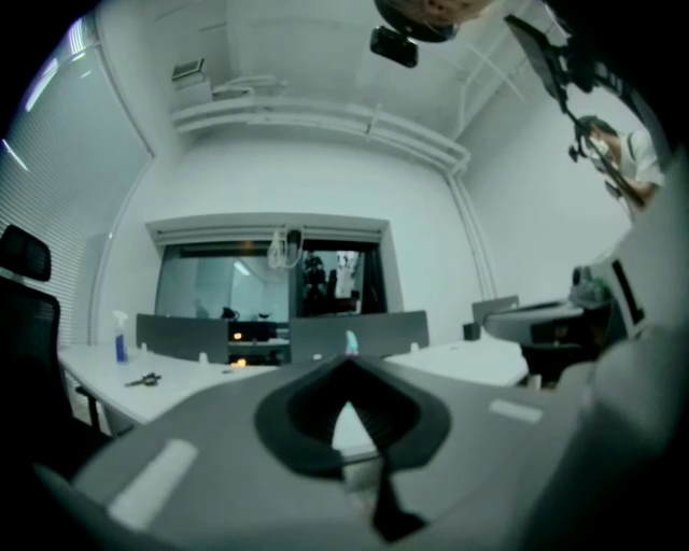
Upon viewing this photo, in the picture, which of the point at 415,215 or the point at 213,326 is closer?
the point at 213,326

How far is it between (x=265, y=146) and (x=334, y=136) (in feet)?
2.500

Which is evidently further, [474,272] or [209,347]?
[474,272]

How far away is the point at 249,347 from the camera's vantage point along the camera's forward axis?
1.310 meters

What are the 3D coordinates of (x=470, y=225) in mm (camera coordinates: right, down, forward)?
(1426, -592, 1565)

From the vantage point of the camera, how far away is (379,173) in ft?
4.846

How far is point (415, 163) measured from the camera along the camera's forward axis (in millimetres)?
1734

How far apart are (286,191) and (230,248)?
82.4cm

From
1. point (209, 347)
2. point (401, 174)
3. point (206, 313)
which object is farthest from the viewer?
point (401, 174)

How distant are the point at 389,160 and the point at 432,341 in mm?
1900

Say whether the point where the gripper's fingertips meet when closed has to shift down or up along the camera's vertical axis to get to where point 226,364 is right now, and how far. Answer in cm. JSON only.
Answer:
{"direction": "down", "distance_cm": 41.4}

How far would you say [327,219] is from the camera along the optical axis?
1.235 metres

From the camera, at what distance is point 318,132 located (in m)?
1.441

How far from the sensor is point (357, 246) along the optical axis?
5.238 feet

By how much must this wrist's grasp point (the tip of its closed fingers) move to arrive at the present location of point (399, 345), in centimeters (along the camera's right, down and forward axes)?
(29.0, 34.3, 74.8)

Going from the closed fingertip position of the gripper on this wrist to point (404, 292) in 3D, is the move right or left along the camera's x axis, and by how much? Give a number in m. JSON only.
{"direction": "right", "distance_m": 0.411}

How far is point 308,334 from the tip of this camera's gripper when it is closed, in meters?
0.749

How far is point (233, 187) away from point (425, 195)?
6.121ft

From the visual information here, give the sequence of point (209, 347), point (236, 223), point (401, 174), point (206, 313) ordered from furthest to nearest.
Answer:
point (401, 174)
point (206, 313)
point (236, 223)
point (209, 347)

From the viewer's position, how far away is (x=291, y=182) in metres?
1.190

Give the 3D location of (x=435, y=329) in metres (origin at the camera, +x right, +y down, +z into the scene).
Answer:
(0.687, 0.417, 1.144)

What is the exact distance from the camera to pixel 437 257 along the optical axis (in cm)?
135.0

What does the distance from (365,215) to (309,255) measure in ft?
2.222

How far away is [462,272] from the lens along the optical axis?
1.406 m

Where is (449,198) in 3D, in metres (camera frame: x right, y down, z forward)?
(1.267, -0.972, 1.710)

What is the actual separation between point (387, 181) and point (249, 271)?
1673mm

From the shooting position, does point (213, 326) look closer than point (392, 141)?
Yes
